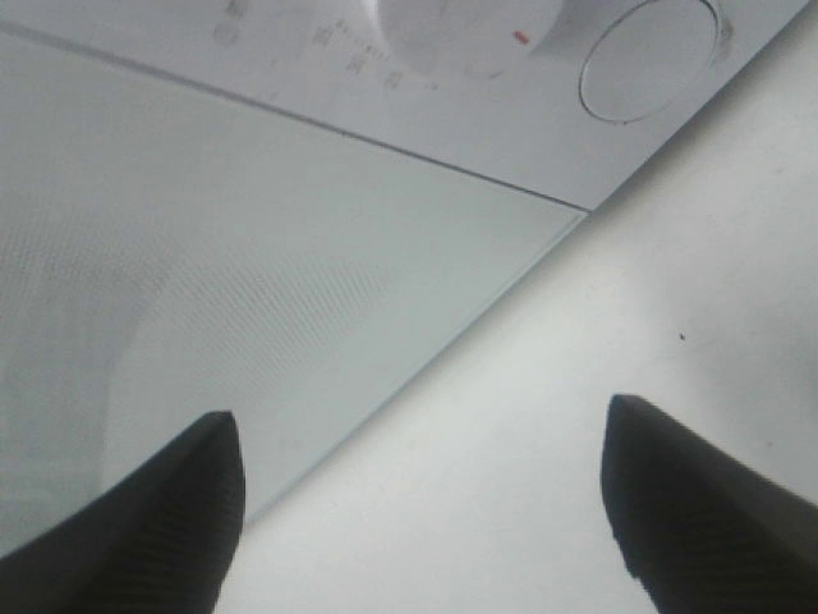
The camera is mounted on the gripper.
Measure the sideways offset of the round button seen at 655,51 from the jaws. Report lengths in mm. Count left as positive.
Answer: -57
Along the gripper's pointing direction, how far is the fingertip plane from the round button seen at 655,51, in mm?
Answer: 54
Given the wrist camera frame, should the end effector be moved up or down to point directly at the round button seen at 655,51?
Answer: up
